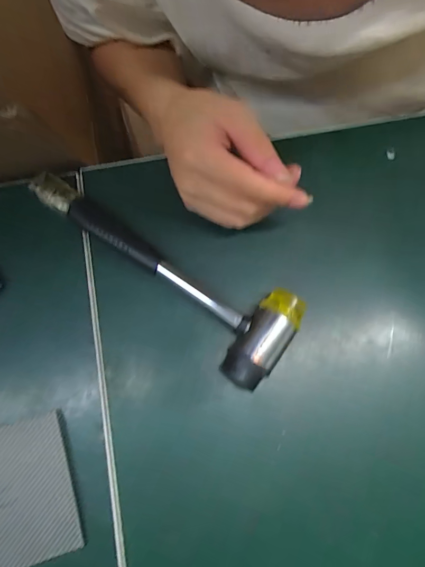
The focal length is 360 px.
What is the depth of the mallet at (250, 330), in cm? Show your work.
Opposite edges: (43, 174), (261, 381)
Physical span ≈ 25.0 cm
Span in pixels = √((261 − 43)² + (381 − 174)²) = 301 px
Distance from the camera = focal length × physical span ÷ span in pixels = 360 × 25.0 ÷ 301 = 29.9 cm
